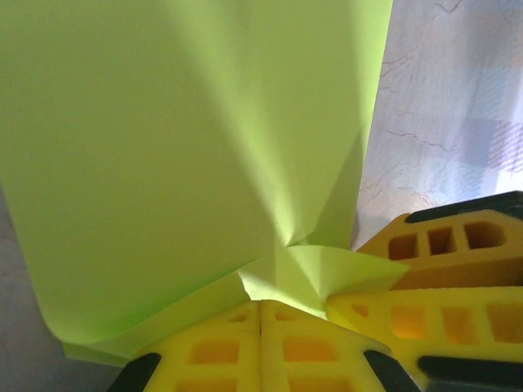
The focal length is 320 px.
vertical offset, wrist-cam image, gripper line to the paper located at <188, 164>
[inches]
up 2.0
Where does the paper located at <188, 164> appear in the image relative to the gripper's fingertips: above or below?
above
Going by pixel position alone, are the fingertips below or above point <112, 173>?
below
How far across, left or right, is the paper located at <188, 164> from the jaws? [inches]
left 0.6
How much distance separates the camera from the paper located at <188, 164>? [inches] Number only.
2.6
